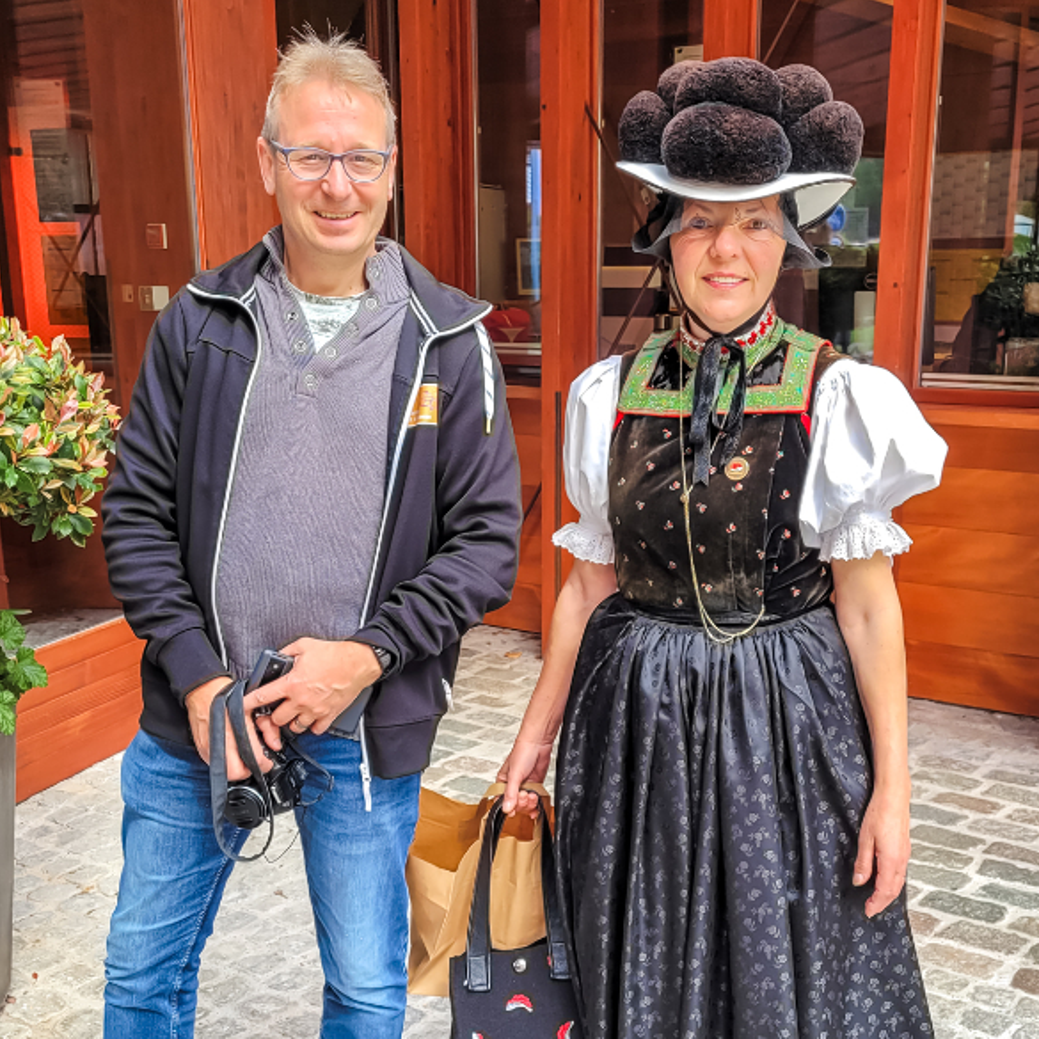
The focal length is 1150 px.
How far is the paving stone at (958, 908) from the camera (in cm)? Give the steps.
Opposite edges: (924, 897), (1004, 916)
Real span ≈ 22.2 cm
Span in the image = √((1004 - 924)² + (916 - 897)²) = 82 px
Distance = focal length × real span / span in the image = 1150 × 22.2 / 82 = 311.3 cm
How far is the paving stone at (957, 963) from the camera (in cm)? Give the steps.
Opposite edges: (921, 950), (994, 970)
Real span ≈ 18.7 cm
Span in the image = √((994 - 921)² + (970 - 950)²) = 76 px
Distance = focal length × real span / span in the image = 1150 × 18.7 / 76 = 283.0 cm
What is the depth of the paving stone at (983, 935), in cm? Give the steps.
Opposite edges: (944, 928), (1021, 946)
Real span ≈ 20.6 cm
Span in the image = √((1021 - 944)² + (946 - 928)²) = 79 px
Distance = focal length × real span / span in the image = 1150 × 20.6 / 79 = 299.9 cm
